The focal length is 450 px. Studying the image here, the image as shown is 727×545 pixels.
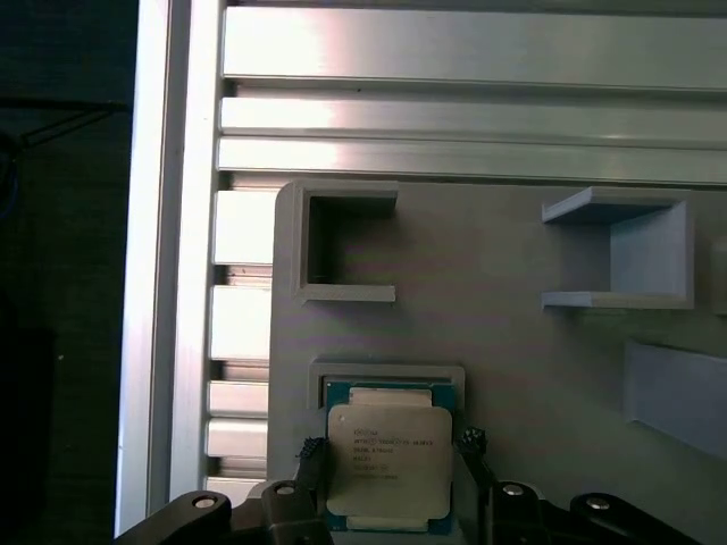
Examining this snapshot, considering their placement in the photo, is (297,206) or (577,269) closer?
(297,206)

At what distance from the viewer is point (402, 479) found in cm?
15.3

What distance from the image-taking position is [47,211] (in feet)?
3.453

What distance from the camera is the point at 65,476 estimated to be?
1028 mm

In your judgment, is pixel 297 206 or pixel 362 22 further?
pixel 362 22

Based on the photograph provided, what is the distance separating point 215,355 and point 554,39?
0.195 metres

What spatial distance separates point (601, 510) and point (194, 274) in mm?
162

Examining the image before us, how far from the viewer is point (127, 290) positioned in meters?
0.188

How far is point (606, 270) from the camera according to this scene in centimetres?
17.8

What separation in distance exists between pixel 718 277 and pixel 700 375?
5.8 cm

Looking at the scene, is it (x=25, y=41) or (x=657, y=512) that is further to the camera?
(x=25, y=41)

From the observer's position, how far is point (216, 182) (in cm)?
19.1

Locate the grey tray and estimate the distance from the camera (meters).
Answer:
[511, 375], 0.178 meters

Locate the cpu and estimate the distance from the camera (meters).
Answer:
(390,460), 0.153 meters

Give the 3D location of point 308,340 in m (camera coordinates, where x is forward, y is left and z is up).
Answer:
(0.179, 0.021, -0.024)

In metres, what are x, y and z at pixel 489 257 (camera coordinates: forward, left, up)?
(0.180, -0.051, 0.009)

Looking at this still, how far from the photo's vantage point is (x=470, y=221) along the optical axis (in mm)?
180

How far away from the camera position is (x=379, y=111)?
0.190 metres

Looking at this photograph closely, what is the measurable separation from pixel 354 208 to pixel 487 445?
107 mm
